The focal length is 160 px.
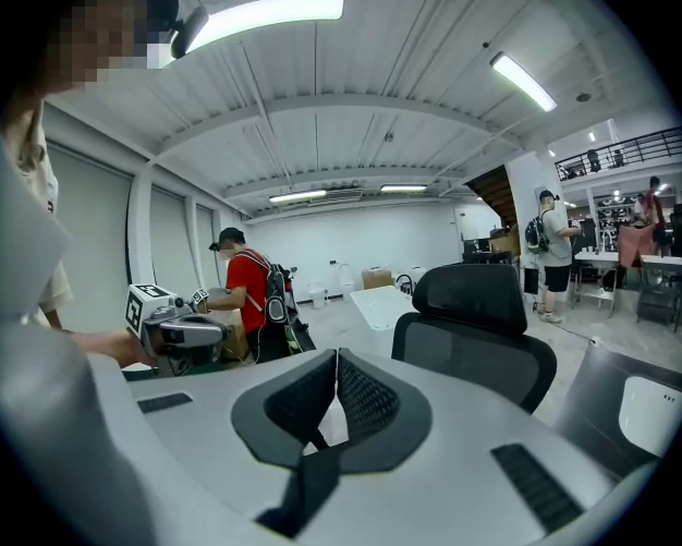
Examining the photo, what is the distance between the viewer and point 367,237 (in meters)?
4.579

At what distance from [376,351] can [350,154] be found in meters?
2.952

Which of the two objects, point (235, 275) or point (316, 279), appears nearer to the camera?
point (235, 275)

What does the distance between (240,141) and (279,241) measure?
293.6cm

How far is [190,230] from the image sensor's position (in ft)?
6.698

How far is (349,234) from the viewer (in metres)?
4.534

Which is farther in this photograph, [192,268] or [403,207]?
[403,207]

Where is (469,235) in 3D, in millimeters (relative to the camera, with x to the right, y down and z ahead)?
(4354, -1241, 4699)

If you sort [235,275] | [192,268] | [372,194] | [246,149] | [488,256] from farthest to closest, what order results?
[372,194], [488,256], [192,268], [246,149], [235,275]

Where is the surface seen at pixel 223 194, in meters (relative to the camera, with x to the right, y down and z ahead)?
(-2.344, -1.558, 2.692)

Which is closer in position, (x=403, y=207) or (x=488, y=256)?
(x=488, y=256)

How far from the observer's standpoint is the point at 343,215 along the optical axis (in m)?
4.447

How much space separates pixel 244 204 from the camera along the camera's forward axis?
3.597 metres

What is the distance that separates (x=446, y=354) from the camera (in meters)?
0.436

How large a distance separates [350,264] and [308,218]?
1731 mm

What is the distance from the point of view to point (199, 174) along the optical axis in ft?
6.307

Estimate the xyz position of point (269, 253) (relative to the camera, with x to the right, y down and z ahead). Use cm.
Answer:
(-201.4, -54.9, 441.4)

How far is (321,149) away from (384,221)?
2811 mm

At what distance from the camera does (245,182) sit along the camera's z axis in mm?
2723

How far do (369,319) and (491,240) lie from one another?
3551 mm

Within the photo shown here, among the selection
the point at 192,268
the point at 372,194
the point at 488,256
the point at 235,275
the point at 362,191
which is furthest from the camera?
the point at 372,194

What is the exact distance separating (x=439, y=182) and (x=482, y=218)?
2.866 meters

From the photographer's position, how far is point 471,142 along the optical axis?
199.2 centimetres
